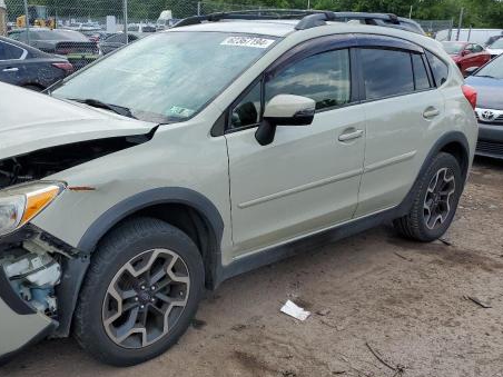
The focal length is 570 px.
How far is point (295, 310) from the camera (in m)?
3.62
